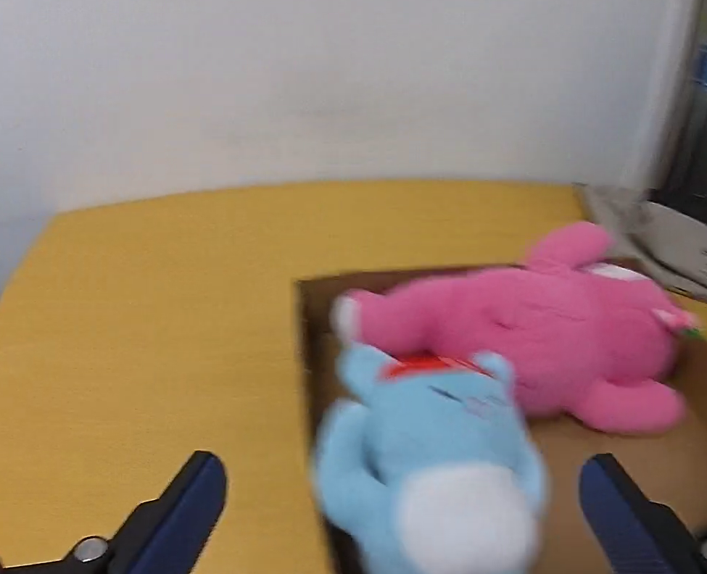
Distance of the spot at pixel (x=402, y=419) from the lens? In inches, please. -> The depth is 10.6 inches.
Depth check: which is nearer the camera, the spot at pixel (x=383, y=414) or the spot at pixel (x=113, y=413)? -> The spot at pixel (x=383, y=414) is the nearer one.
How much is the distance from the spot at pixel (x=518, y=556) to the spot at pixel (x=334, y=380)? In inches, please. -> Close to 10.0 inches.
camera to the spot at pixel (x=518, y=556) distance pls
In inches, please. -> It's about 8.7 inches away.
does the spot at pixel (x=420, y=379) sit closer to the lens than the spot at pixel (x=334, y=380) does
True or false? -> True.
In this picture, how far from the camera is the spot at pixel (x=648, y=296)? In inches, please. -> It's roughly 15.2 inches from the lens.
Give the 3D distance separating the spot at pixel (x=402, y=419) and the spot at pixel (x=648, y=296). In inches, please. -> Approximately 12.0 inches.
